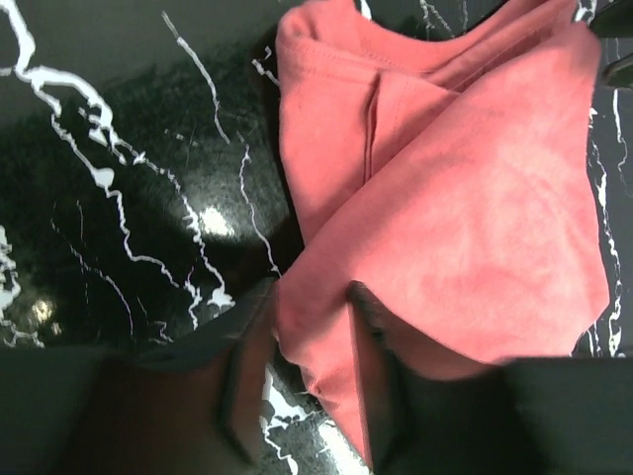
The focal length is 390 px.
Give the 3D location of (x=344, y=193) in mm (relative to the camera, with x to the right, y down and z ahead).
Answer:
(13, -23, 183)

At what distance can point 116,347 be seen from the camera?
15.6cm

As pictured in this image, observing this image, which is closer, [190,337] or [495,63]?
[190,337]

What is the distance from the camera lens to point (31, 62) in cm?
13.1

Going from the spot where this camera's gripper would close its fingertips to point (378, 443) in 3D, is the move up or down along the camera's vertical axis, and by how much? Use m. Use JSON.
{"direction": "down", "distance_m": 0.028}

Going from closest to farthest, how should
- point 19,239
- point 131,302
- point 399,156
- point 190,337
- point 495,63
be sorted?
point 190,337 < point 19,239 < point 131,302 < point 399,156 < point 495,63

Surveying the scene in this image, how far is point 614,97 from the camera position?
0.314 meters

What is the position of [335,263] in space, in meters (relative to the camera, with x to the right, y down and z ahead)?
(0.007, 0.009, 0.156)

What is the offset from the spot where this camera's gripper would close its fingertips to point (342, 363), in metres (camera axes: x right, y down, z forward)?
(0.012, 0.033, 0.014)

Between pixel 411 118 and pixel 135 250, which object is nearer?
pixel 135 250

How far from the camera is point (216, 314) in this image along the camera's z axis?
6.89 inches

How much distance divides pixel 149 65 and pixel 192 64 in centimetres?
1.6

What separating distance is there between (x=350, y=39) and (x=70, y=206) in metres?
0.138

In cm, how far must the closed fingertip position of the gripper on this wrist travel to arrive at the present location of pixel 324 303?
0.8

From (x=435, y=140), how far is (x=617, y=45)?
0.247 m

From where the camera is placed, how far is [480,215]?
0.610 feet

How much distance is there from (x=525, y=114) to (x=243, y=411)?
19.9 cm

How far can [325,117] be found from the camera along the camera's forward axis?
17.3cm

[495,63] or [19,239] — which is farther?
[495,63]

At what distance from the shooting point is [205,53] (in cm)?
15.7

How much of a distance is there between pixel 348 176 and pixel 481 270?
0.081 m

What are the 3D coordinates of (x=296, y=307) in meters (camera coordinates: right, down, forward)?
(-0.009, 0.026, 0.154)

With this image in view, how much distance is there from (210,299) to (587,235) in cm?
24.3

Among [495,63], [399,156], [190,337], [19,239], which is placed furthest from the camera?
[495,63]

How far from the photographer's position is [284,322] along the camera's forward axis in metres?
0.155

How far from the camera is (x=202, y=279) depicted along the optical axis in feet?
0.557

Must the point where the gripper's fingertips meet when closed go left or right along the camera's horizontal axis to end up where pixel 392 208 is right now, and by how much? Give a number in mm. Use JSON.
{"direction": "right", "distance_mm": 34}
